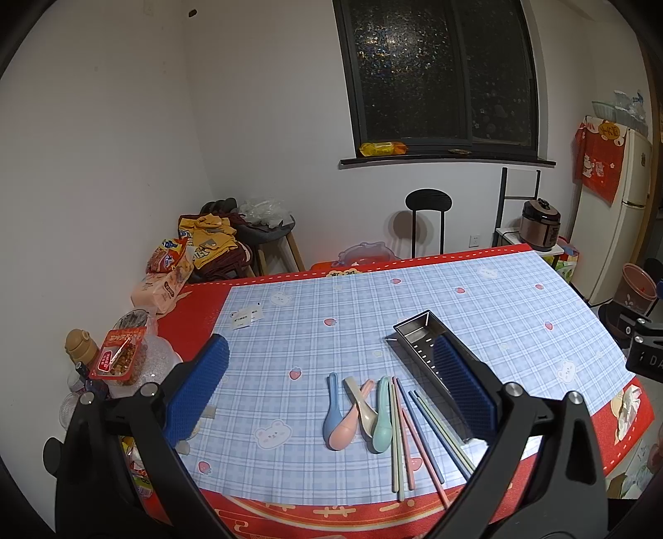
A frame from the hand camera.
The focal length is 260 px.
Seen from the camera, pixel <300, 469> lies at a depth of 315 mm.
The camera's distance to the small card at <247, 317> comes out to 648 mm.
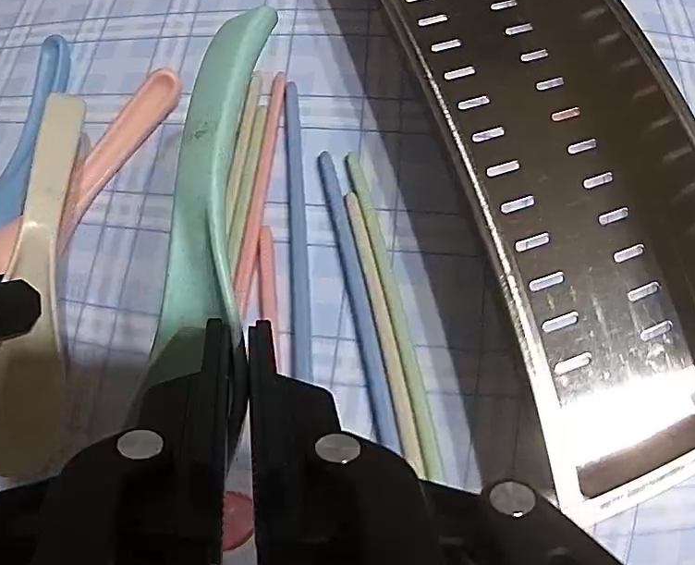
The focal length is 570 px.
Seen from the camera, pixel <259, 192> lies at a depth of 219 mm.
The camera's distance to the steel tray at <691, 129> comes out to 174 mm.
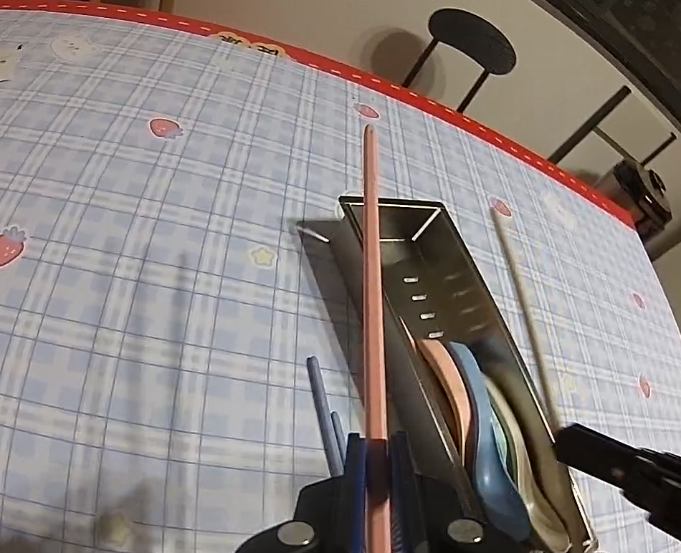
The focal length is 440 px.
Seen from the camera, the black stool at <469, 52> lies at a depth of 999 mm.
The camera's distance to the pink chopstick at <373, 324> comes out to 142 mm.
